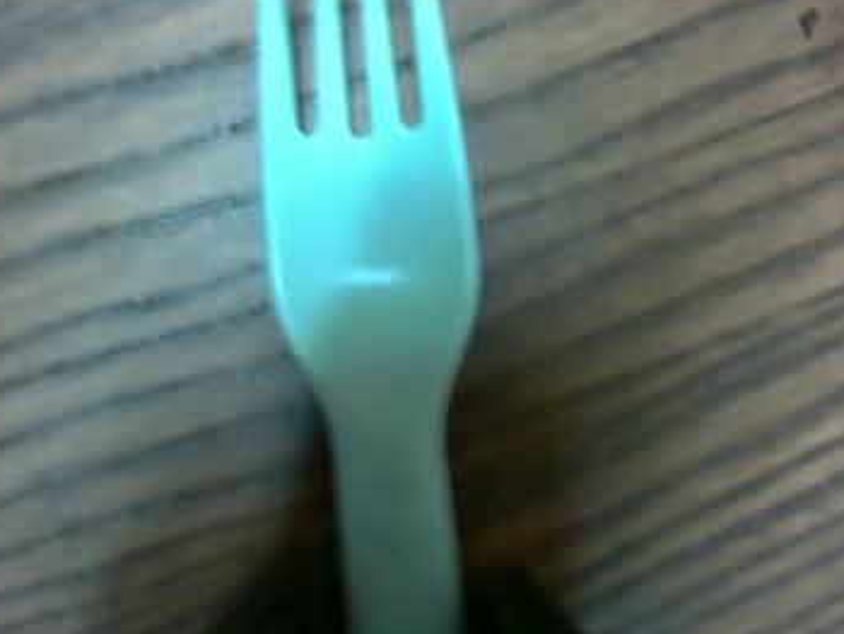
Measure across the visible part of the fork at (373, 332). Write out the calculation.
Actual size ≈ 2.3 cm
Edges: (290, 342), (472, 322)
Apparent size = √((472 − 290)² + (342 − 322)²) = 183 px
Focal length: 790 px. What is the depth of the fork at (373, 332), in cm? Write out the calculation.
Distance from the camera = focal length × actual size / apparent size = 790 × 2.3 / 183 = 9.9 cm
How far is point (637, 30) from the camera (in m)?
0.100
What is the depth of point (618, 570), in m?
0.100
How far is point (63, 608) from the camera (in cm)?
9.7
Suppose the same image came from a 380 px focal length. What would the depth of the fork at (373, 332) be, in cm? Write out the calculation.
Distance from the camera = focal length × actual size / apparent size = 380 × 2.3 / 183 = 4.8 cm
